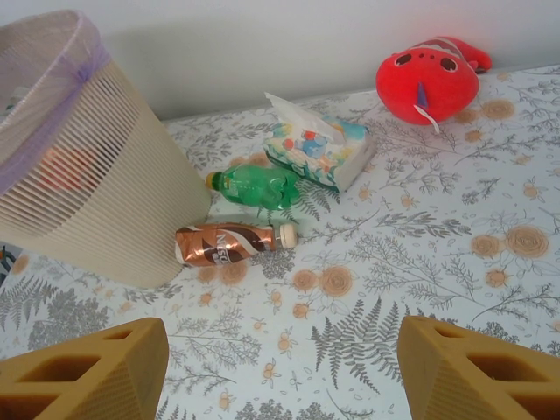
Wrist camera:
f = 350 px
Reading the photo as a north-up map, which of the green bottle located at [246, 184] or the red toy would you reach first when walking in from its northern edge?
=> the red toy
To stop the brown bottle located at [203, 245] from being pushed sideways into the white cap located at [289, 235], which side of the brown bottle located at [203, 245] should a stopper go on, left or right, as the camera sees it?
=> right
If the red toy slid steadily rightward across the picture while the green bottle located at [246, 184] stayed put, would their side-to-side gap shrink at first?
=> no
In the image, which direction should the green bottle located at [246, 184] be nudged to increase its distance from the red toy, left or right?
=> left
